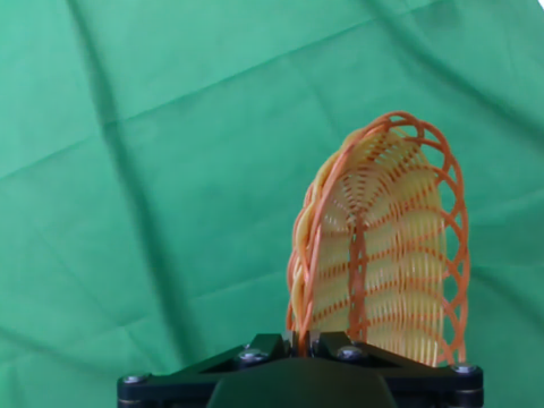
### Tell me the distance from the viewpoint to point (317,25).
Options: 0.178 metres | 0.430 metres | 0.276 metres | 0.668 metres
0.430 metres

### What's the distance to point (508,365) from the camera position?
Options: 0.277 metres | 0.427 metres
0.427 metres

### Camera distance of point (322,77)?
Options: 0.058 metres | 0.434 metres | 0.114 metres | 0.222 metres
0.434 metres

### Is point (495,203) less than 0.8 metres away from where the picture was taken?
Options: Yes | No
Yes

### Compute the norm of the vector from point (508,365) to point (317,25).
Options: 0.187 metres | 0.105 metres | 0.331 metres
0.331 metres

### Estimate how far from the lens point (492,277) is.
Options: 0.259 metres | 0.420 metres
0.420 metres

